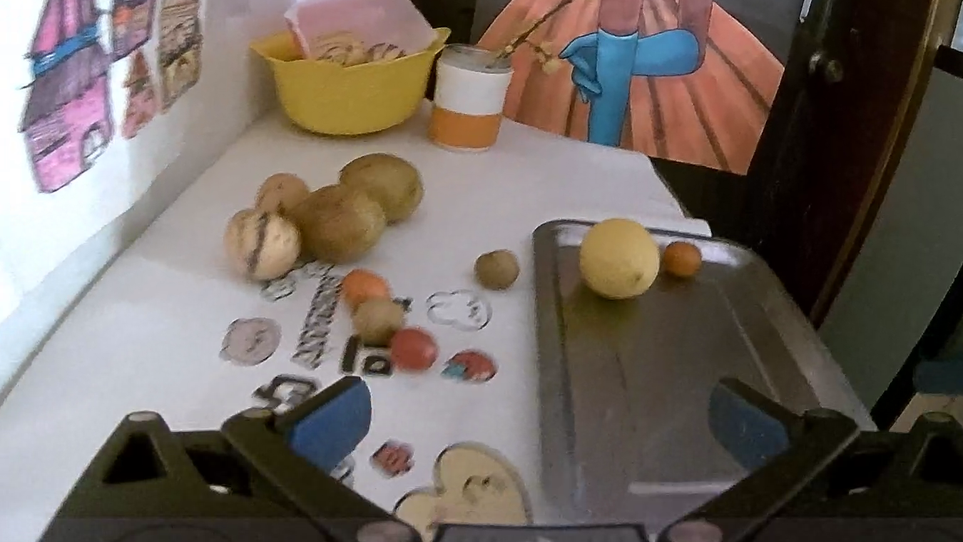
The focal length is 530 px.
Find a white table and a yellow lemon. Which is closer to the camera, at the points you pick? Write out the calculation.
White table: at (143, 329), depth ≈ 24.0 cm
Yellow lemon: at (619, 258), depth ≈ 35.1 cm
Depths: 24.0 < 35.1
Closer: white table
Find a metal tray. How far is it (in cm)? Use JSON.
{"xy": [678, 385], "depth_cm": 30.7}
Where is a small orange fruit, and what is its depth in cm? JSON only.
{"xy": [680, 258], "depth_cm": 40.8}
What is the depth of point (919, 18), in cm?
67.5
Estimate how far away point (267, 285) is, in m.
0.31
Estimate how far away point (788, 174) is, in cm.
101.1
